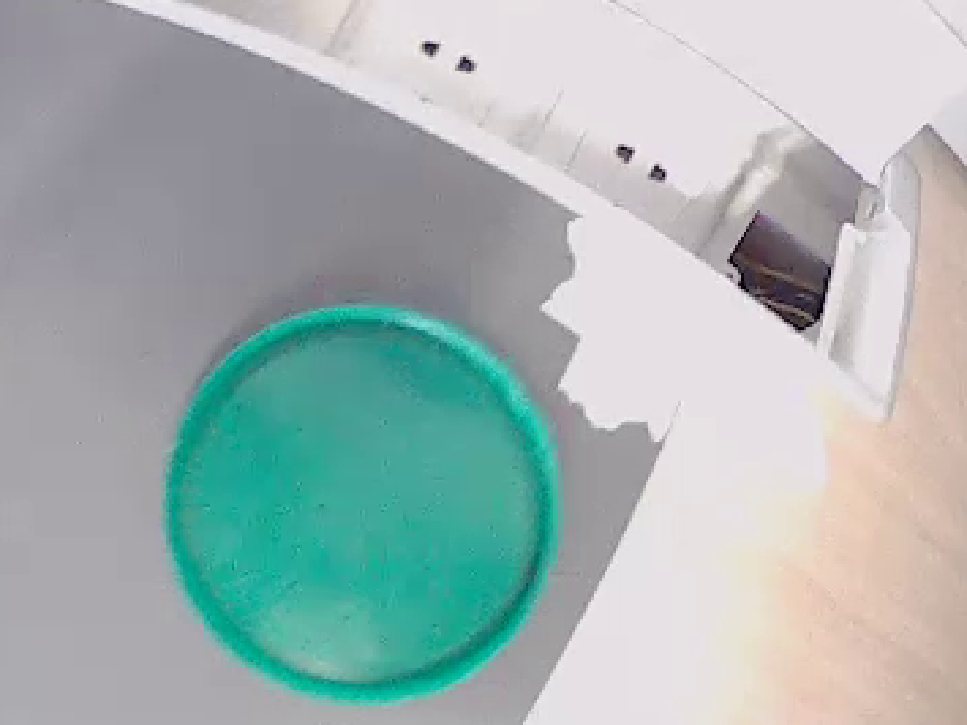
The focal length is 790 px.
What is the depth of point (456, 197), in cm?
18.4
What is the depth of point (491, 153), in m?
0.188
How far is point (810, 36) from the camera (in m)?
0.196
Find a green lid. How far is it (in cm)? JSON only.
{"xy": [360, 502], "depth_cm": 16.6}
